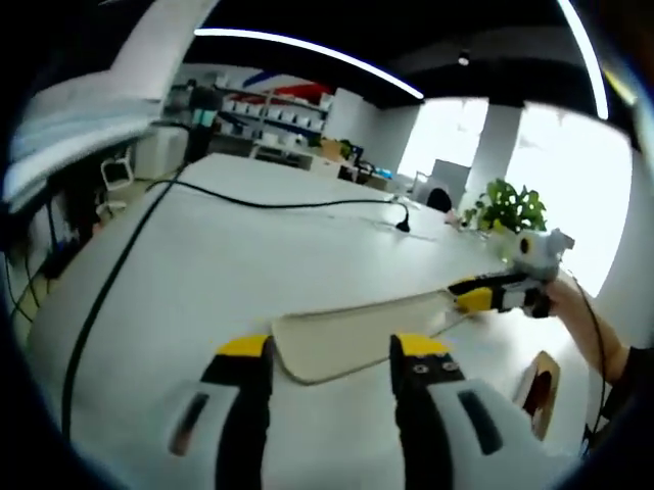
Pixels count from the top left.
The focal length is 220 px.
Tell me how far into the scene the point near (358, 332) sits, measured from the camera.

15.9cm

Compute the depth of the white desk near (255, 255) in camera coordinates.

21.0cm

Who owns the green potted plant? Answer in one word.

Unknown

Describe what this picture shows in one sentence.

A gripper with yellow-tipped fingers faces a long beige tray-like object on a white table, while a hand on the right holds another yellow and black gripper, with a leafy plant, bright windows and shelves in the background.

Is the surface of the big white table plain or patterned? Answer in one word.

Plain

